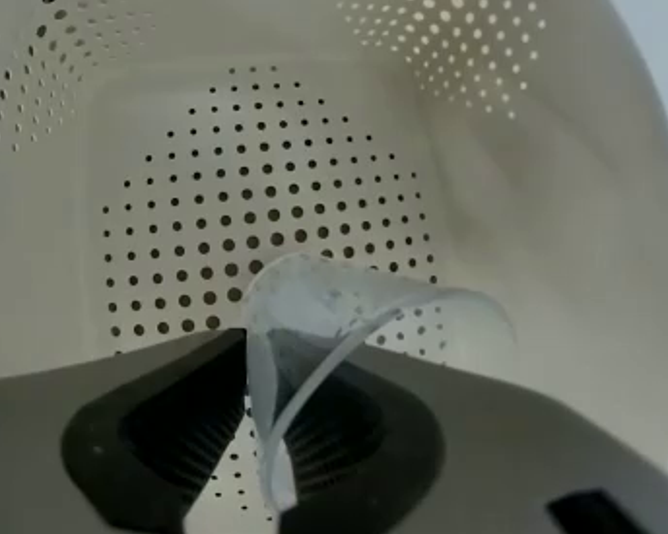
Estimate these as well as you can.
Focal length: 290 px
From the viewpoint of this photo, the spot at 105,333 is 14.6cm away.
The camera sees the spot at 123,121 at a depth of 13.2cm.
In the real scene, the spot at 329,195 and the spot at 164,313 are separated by 12.2cm, point to point.
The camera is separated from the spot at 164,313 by 15.4cm.
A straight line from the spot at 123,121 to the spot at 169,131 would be 3.3cm long.
